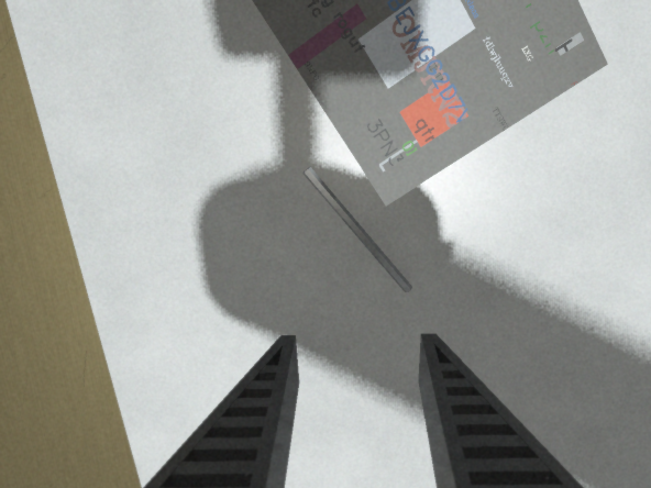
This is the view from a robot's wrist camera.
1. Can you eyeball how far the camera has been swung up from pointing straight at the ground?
17°
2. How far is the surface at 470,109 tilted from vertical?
90°
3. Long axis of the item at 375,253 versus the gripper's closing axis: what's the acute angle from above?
51°
